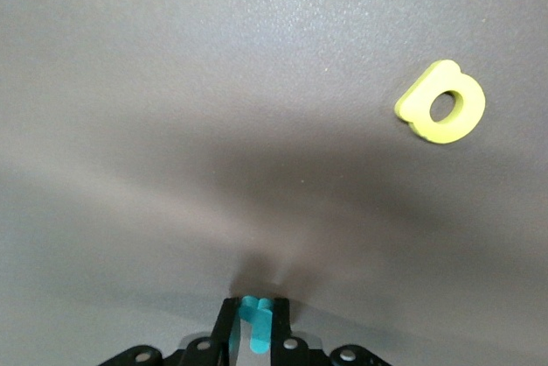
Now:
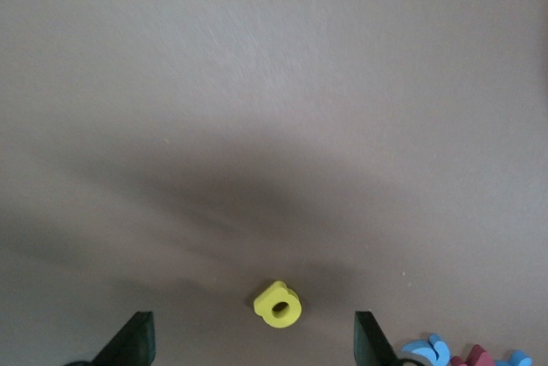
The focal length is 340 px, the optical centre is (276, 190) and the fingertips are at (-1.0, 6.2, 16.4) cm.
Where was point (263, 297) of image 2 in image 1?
[412, 89]
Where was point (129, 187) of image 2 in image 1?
out of view
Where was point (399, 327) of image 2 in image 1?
out of view
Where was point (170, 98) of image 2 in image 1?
out of view
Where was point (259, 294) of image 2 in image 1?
[406, 89]
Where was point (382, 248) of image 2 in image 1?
out of view
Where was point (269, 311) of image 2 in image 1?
[425, 112]
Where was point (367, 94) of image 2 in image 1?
out of view
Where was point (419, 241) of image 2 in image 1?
out of view
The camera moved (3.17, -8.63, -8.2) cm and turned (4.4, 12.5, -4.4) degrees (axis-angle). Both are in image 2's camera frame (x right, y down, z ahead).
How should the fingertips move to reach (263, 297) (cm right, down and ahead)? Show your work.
Same point in image 1: (412, 89)
Lens distortion: small
Without the rotation = (412, 89) rotated by (-4.4, -12.5, 4.4) degrees = (336, 129)
Disparity in y = 129 − 297 = -168 px
Pixels from centre = 129 − 190 = -61 px
Depth = (focal length × move down − pixels from centre × move ahead) / disparity = (340 × (-8.63) − (-61) × (-8.2)) / (-168) = (-2934.2 − 500.2) / (-168) = -3434.4 / (-168) = 20.4 cm
Right of the camera = (x − centre x) × depth / focal length = (263 − 276) × 20.4 / 340 = -0.8 cm
Down from the camera = (y − centre y) × depth / focal length = (297 − 190) × 20.4 / 340 = 6.4 cm
Offset = (right, down, depth) − fingertips = (-0.8, 6.4, 20.4) − (-1.0, 6.2, 16.4) = (0.2, 0.2, 4.0) cm
If I closed now, would that point be between the fingertips? no
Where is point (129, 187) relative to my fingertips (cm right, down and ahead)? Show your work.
Same point in image 1: out of view, so can't triangulate
Depth ≈ 18.9 cm
Right of the camera = (x − centre x) × depth / focal length = (129 − 276) × 18.9 / 340 = -8.2 cm
Down from the camera = (y − centre y) × depth / focal length = (187 − 190) × 18.9 / 340 = -0.2 cm
Offset = (right, down, depth) − fingertips = (-8.2, -0.2, 18.9) − (-1.0, 6.2, 16.4) = (-7.2, -6.4, 2.5) cm
If I closed now, would that point be between the fingertips? no
